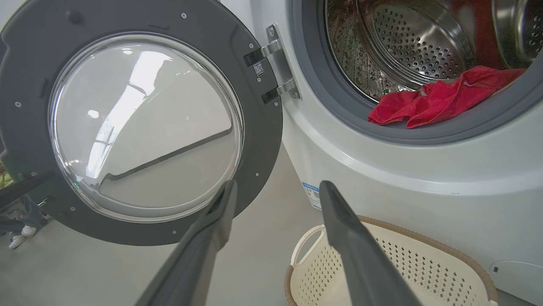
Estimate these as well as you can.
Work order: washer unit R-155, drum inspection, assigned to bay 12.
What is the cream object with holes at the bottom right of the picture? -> It is a laundry basket.
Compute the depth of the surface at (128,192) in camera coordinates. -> The surface at (128,192) sits about 13 in away.
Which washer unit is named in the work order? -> The work order names washer unit R-155.
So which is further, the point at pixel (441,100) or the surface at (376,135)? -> That would be the surface at (376,135).
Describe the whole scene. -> A white front-loading washing machine stands with its round door swung open to the left, and a red cloth lies at the edge of its metal drum. A cream basket with holes in its sides sits on the floor beneath the opening. Two dark gripper fingers reach in from the bottom of the view.
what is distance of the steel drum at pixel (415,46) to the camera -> Approximately 20 in.
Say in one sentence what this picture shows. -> A gripper's two dark fingers point toward an open front-loading washing machine with red cloth at the mouth of its drum and a laundry basket below.
